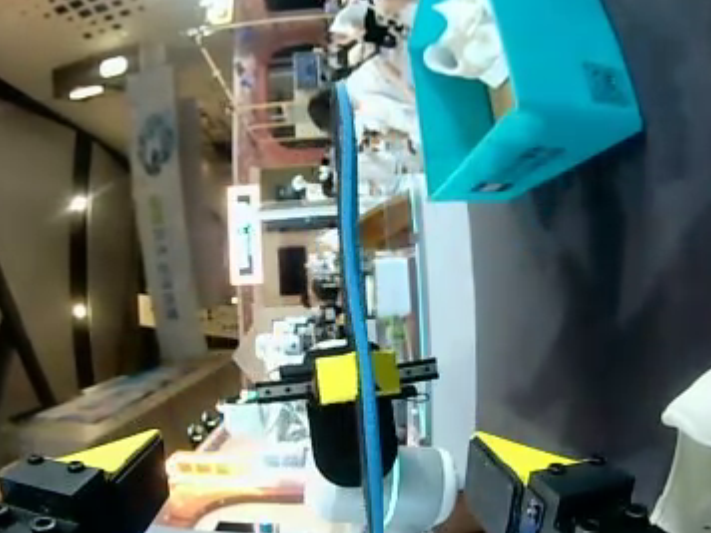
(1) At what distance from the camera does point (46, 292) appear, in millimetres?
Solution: 5186 mm.
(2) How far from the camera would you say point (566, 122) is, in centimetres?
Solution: 32.5 cm.
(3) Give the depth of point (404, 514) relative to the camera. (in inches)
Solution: 14.8 in.
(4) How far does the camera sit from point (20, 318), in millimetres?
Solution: 4627 mm.
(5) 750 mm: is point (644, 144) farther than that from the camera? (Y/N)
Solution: N.
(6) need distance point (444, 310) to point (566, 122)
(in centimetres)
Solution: 106.4 cm.
